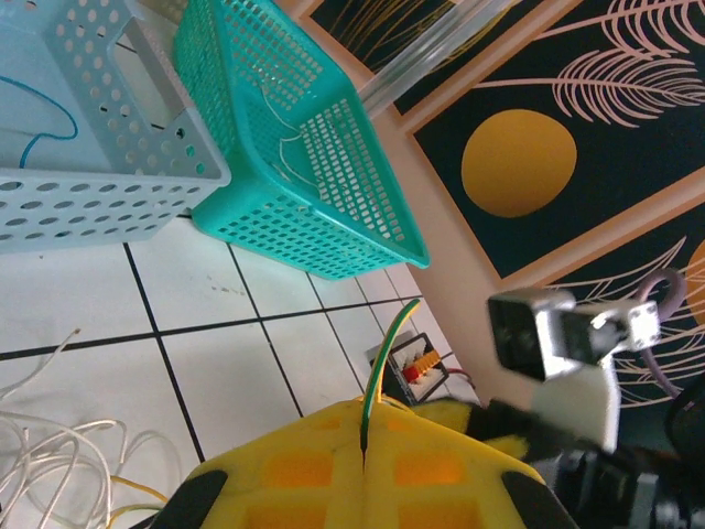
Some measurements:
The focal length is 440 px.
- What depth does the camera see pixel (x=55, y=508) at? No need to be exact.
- 194 mm
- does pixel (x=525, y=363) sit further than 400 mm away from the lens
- no
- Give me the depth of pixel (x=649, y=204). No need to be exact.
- 621 mm
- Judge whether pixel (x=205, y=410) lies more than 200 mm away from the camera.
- yes
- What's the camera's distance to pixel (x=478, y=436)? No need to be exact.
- 227 mm
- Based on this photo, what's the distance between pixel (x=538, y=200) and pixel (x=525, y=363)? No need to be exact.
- 551 mm
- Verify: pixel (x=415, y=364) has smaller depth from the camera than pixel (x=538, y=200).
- yes
